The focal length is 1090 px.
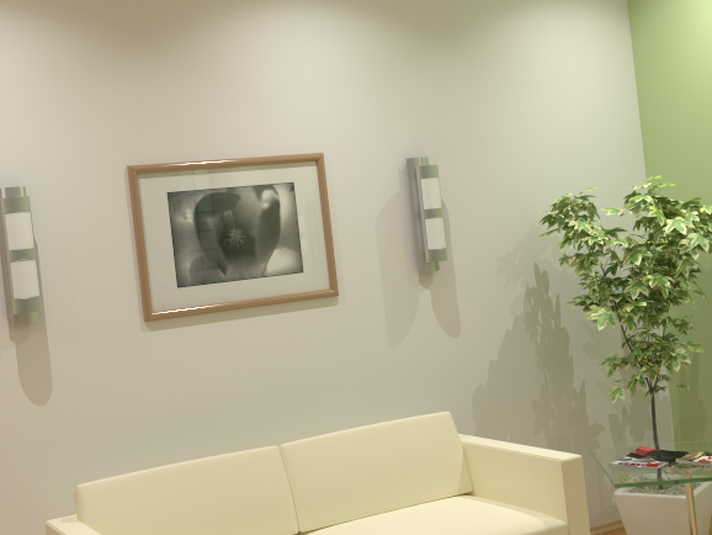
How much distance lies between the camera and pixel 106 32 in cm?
477

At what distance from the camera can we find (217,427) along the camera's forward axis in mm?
4981

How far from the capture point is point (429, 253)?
17.9ft

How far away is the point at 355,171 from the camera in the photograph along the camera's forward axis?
17.7 ft

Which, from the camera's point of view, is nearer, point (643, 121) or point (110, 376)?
point (110, 376)

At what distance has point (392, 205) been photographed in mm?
5504

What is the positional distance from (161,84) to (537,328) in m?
2.42

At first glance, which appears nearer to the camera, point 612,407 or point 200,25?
point 200,25

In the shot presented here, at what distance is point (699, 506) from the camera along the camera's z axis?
221 inches

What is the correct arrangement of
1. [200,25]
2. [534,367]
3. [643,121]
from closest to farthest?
[200,25], [534,367], [643,121]

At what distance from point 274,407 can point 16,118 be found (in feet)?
5.80

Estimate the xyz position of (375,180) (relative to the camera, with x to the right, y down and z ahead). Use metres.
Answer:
(0.09, -0.43, 5.46)

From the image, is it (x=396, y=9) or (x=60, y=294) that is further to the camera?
(x=396, y=9)

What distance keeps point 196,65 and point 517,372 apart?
92.4 inches

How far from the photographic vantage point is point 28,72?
4585mm

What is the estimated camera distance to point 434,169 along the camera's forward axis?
5469 mm

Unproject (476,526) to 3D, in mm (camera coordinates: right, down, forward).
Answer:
(489, 1064, 4555)

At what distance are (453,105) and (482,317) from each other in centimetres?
111

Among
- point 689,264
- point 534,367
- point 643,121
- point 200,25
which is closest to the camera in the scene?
point 200,25

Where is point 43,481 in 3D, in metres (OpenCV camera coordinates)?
(-1.33, 0.91, 4.57)

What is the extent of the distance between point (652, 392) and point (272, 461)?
6.99 feet

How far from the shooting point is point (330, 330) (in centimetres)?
530

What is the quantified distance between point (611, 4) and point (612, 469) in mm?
2751
